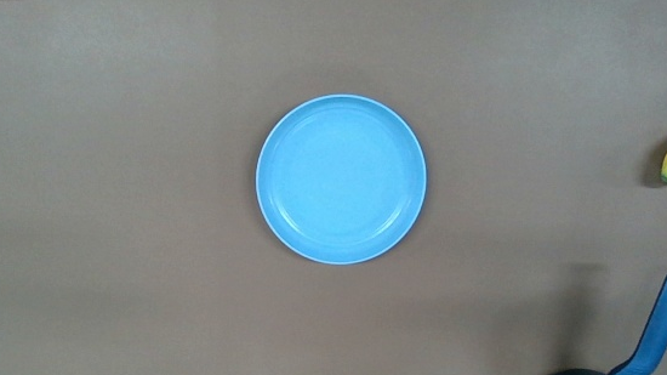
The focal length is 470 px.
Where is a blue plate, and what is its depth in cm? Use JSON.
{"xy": [341, 174], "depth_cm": 55.6}
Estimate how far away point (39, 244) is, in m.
0.602
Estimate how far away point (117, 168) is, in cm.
57.1
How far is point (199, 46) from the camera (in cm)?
53.1
